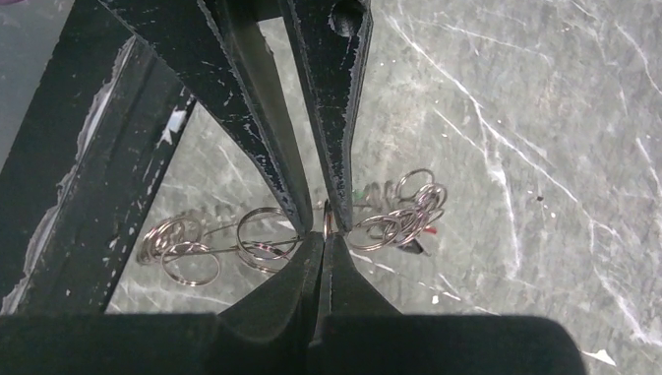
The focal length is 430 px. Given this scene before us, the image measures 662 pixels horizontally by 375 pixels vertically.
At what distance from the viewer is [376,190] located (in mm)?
367

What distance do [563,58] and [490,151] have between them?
10.5 centimetres

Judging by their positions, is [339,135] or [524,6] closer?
[339,135]

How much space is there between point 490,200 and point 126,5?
338 millimetres

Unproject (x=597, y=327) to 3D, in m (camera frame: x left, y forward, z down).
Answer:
(-0.239, 0.374, 0.125)

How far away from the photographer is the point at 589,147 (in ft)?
1.217

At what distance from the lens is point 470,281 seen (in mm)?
370

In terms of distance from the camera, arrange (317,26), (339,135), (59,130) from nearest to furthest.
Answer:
1. (317,26)
2. (339,135)
3. (59,130)

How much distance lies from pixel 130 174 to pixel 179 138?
51 millimetres

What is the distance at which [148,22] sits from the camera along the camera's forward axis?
0.091 meters

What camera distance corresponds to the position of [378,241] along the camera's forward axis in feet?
1.205

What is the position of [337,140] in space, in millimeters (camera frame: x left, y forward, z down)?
(-2, 121, -13)

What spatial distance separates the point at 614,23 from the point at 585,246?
0.656 ft

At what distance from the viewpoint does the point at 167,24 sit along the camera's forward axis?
9.3 centimetres

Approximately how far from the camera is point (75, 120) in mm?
354

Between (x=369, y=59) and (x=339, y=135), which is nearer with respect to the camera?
(x=339, y=135)

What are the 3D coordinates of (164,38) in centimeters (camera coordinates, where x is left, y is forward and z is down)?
(3.7, 9.5, -3.3)

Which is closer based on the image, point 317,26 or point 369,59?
point 317,26

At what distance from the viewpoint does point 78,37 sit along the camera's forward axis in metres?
0.353

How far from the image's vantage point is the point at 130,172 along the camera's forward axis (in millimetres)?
359

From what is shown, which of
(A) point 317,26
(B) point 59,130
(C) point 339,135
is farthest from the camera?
(B) point 59,130

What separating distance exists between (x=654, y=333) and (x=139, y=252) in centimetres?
46.2

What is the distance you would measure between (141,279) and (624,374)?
43.6cm
